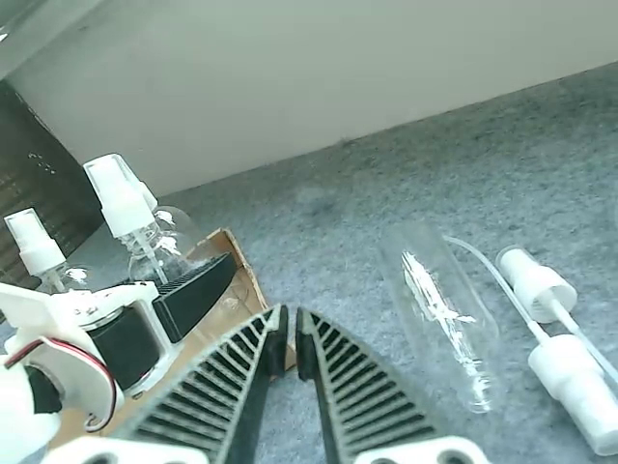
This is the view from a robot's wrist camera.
What's farther from the viewpoint: pixel (364,39) or the uncapped bottle at pixel (443,309)?
Answer: Pixel (364,39).
From where this photo was taken, how far away is pixel (432,295) in meters?
Answer: 0.26 metres.
Give me the range from the camera to pixel (164,204). Give it in meters.
Answer: 0.63 metres.
How far away does pixel (97,111) sit from the point where this was shot in meters?
Answer: 0.59 metres.
Could you tell me how far apart pixel (432,295) and pixel (164,204) really are in meters?
Answer: 0.48 metres.
Distance of pixel (148,360) from the lens in meters?
Answer: 0.20 metres.
What's the distance from my viewpoint to pixel (24,432) in meters?
Answer: 0.17 metres.
